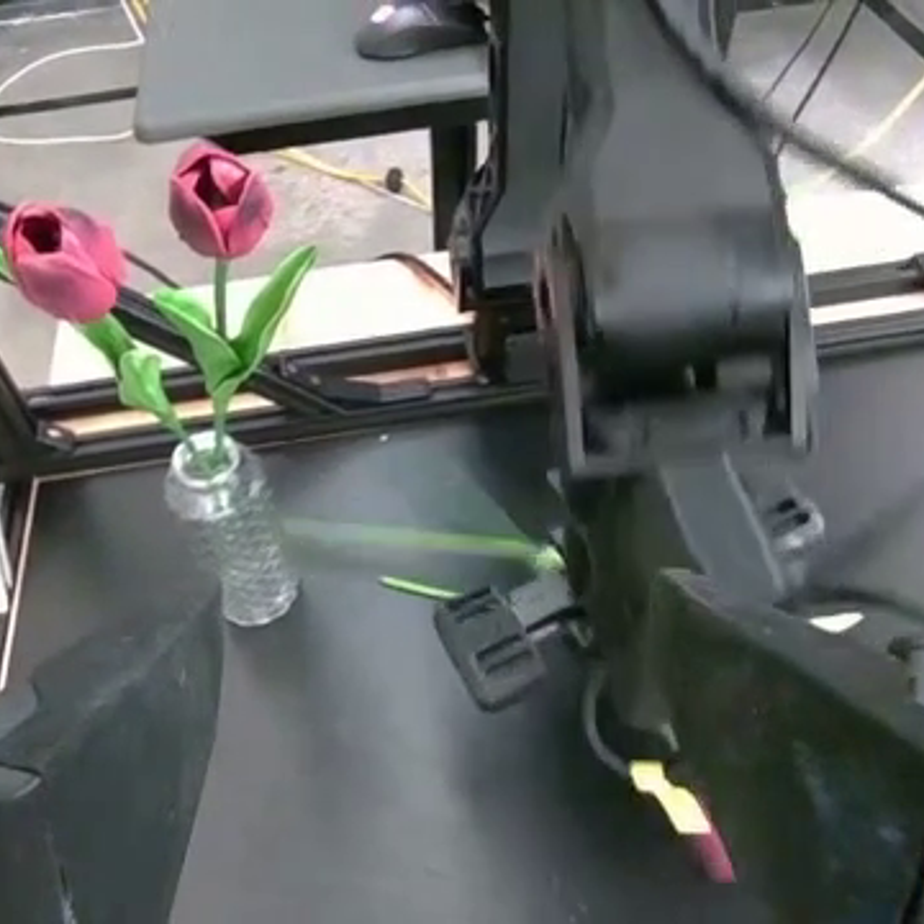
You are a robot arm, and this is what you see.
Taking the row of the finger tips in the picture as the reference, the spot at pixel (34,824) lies below it.
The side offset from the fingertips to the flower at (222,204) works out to 0.06 metres to the left.
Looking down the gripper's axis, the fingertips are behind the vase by 0.29 metres.
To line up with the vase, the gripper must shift left.
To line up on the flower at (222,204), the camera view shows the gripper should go up.
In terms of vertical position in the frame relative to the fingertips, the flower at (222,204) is further up.
